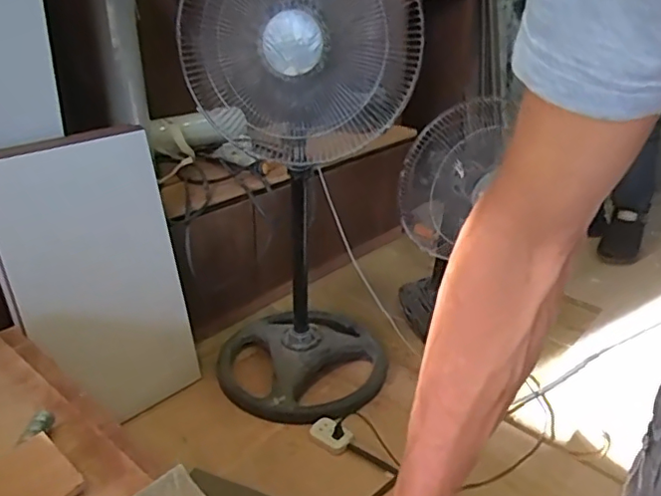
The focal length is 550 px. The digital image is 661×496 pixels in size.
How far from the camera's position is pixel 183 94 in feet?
5.167

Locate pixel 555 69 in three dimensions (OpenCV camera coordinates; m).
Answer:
(0.104, -0.083, 0.260)

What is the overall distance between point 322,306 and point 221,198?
56.8cm

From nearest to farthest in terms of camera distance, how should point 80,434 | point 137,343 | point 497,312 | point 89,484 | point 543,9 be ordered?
point 543,9 → point 497,312 → point 89,484 → point 80,434 → point 137,343

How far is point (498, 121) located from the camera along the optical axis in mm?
1297

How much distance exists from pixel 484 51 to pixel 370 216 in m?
1.027

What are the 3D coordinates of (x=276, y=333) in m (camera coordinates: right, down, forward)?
(-0.139, 0.218, 1.412)

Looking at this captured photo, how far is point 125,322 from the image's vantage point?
47.72 inches

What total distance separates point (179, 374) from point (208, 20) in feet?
2.681

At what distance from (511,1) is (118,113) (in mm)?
1976

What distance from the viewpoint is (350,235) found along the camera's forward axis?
6.514ft

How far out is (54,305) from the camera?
1082mm

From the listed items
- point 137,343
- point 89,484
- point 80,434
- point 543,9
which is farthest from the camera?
point 137,343

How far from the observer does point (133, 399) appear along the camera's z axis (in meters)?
1.271

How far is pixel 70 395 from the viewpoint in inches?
30.24

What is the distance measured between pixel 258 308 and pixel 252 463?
61.6cm

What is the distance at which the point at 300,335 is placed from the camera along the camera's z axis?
134.3cm

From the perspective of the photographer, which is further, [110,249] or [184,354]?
[184,354]

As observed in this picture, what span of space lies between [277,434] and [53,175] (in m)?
0.694

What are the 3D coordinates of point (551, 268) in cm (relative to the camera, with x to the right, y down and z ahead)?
(13.5, 1.3, 34.4)

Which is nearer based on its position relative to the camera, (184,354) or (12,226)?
(12,226)

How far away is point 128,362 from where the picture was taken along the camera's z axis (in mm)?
1241

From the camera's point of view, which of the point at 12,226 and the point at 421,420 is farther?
the point at 12,226
